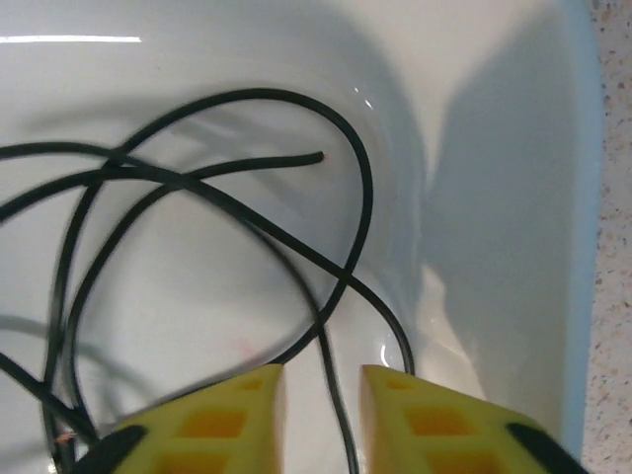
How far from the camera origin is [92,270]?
0.107 m

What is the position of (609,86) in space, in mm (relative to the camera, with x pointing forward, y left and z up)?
(138, -105, 56)

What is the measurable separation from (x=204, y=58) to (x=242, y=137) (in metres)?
0.022

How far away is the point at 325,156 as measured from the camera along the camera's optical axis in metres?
0.114

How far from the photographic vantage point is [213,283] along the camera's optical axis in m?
0.114

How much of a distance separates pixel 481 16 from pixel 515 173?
0.098 ft

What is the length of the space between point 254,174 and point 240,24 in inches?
1.51

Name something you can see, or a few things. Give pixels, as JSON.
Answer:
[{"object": "black cable", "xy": [197, 178]}]

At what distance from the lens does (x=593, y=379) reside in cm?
15.4

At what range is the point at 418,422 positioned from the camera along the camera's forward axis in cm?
6.8

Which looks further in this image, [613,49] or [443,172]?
[613,49]

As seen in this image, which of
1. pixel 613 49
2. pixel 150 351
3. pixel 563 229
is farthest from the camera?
pixel 613 49

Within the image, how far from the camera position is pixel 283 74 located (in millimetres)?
108

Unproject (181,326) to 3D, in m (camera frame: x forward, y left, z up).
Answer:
(0.114, 0.040, -0.025)

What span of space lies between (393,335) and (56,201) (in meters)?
0.105

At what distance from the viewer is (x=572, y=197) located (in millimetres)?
67

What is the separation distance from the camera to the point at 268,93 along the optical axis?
108mm

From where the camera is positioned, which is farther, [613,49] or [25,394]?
[613,49]
